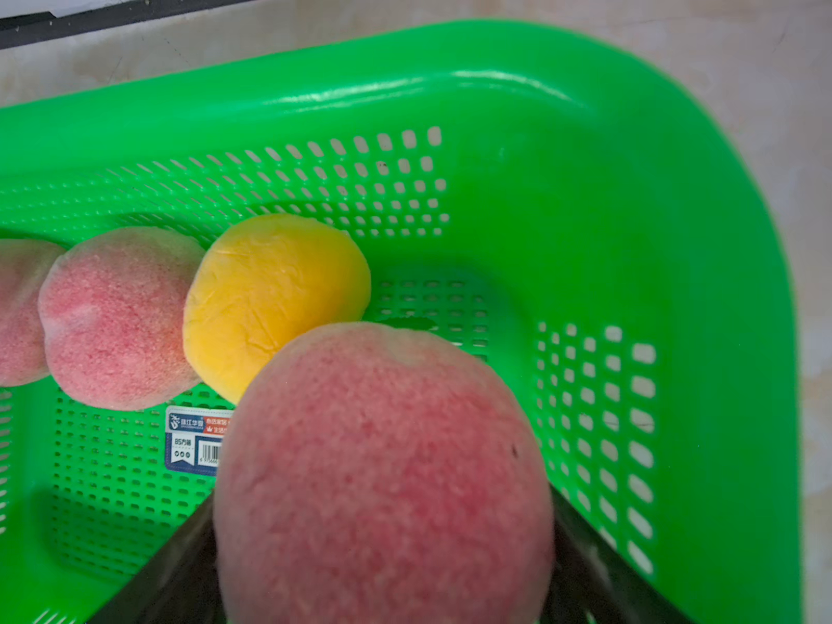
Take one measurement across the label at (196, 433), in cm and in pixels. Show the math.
True size ≈ 3.6 cm
Opposite edges: (193, 473), (199, 408)
Size in pixels = √((199 - 193)² + (473 - 408)²) = 65 px
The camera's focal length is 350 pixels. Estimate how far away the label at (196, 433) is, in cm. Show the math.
Distance = focal length · true size / size in pixels = 350 · 3.6 / 65 = 19.4 cm
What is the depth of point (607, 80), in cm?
7.6
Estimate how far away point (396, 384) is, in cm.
7.1
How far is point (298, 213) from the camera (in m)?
0.142
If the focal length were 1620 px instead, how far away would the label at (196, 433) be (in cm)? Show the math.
Distance = focal length · true size / size in pixels = 1620 · 3.6 / 65 = 89.7 cm
